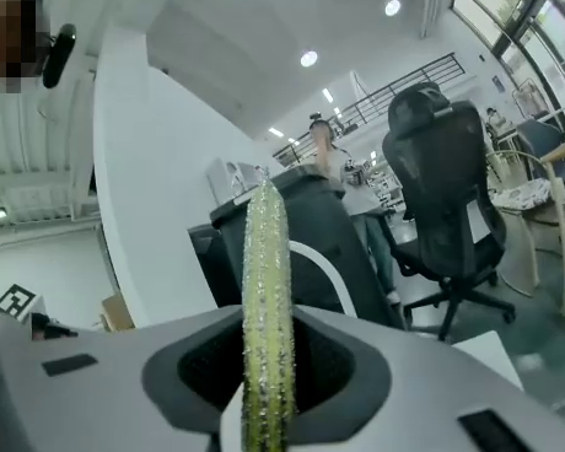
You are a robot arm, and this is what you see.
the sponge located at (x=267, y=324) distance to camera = 7.7 centimeters
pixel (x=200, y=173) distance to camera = 208.7 centimeters
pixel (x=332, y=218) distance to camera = 66.3 centimeters
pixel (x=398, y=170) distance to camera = 63.5 centimeters
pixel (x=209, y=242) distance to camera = 105.7 centimeters
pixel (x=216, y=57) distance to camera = 352.6 centimeters
